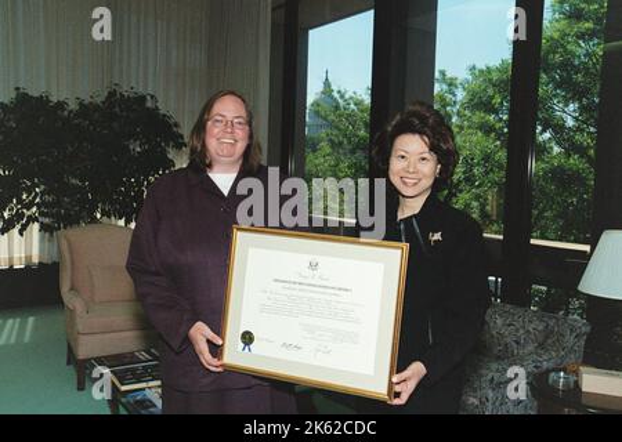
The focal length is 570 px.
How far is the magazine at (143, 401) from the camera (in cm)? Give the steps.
Edges: (120, 401), (161, 401)
Real size ≈ 18.5 cm
Apparent size = 161 - 120 = 41 px
Distance from the camera = focal length * real size / apparent size = 570 * 18.5 / 41 = 257.2 cm
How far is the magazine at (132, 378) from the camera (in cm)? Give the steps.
Edges: (111, 380), (161, 373)
Real size ≈ 24.5 cm
Apparent size = sqrt((161 - 111)^2 + (380 - 373)^2) = 50 px
Distance from the camera = focal length * real size / apparent size = 570 * 24.5 / 50 = 279.3 cm
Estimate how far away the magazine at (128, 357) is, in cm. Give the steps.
Edges: (91, 364), (157, 354)
Real size ≈ 36.7 cm
Apparent size = sqrt((157 - 91)^2 + (364 - 354)^2) = 67 px
Distance from the camera = focal length * real size / apparent size = 570 * 36.7 / 67 = 312.2 cm
